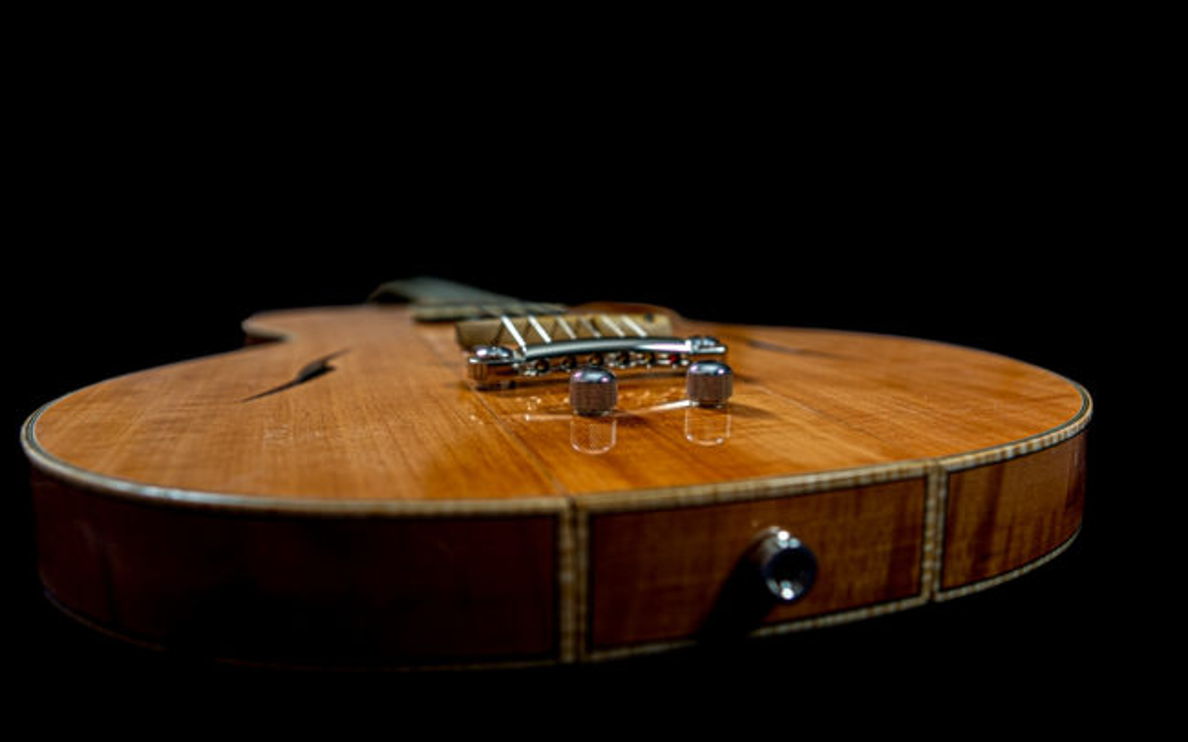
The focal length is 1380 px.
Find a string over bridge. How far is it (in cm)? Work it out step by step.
Position in the image: (587, 355)
Edges: (466, 366), (724, 346)
Span in the image = √((724 - 466)² + (366 - 346)²) = 259 px
Real span ≈ 9.8 cm
Distance from the camera = focal length · real span / span in the image = 1380 · 9.8 / 259 = 52.2 cm
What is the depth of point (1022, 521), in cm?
43.4
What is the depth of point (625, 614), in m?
0.384
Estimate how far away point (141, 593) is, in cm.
39.1
